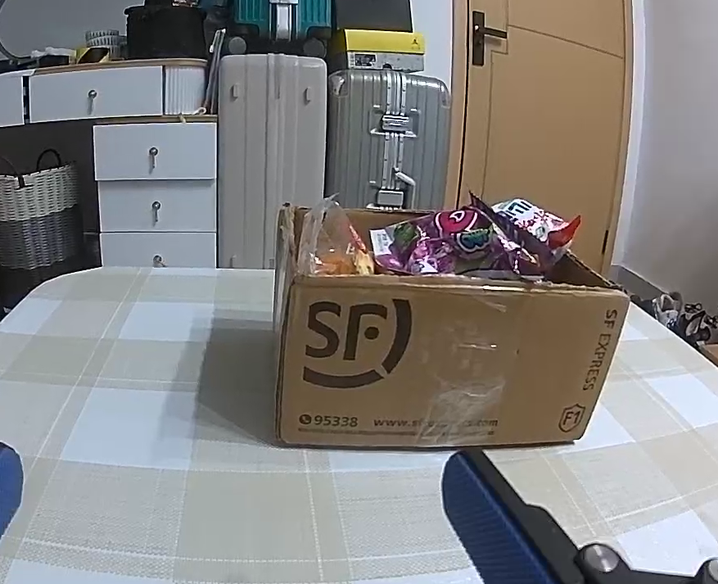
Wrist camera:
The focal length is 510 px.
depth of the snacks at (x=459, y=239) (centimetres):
33.3
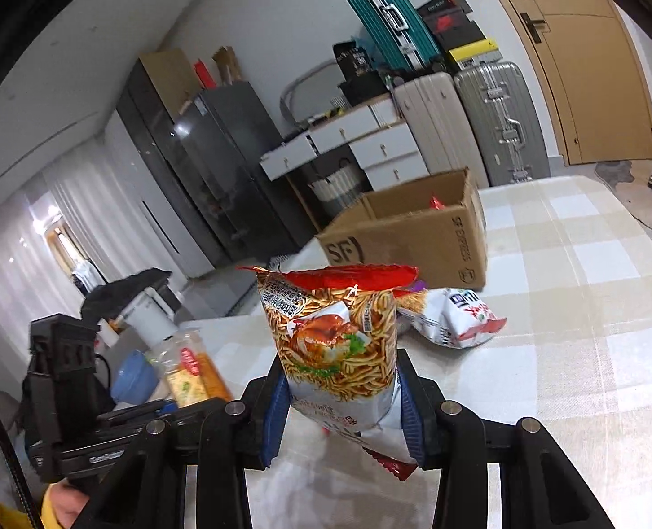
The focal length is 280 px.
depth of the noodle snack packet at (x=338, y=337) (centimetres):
8.2
